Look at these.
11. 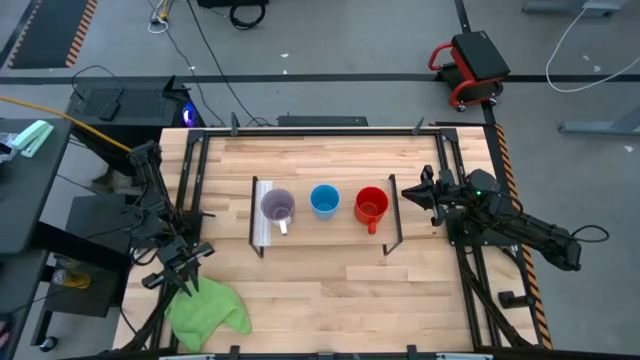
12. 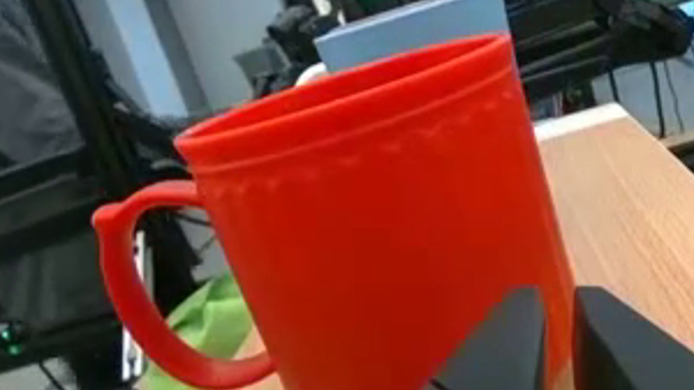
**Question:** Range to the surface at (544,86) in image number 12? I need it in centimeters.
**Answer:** 73.1

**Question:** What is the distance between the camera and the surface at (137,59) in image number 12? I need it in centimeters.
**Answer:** 571.3

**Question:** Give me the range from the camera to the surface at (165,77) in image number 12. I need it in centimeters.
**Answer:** 581.4

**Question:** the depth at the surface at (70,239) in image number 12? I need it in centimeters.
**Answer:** 87.7

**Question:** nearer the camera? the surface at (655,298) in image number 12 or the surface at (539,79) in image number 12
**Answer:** surface at (655,298) in image number 12

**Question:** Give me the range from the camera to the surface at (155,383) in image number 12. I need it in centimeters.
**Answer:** 66.8

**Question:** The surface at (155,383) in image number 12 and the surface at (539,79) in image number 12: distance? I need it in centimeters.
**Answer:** 44.5

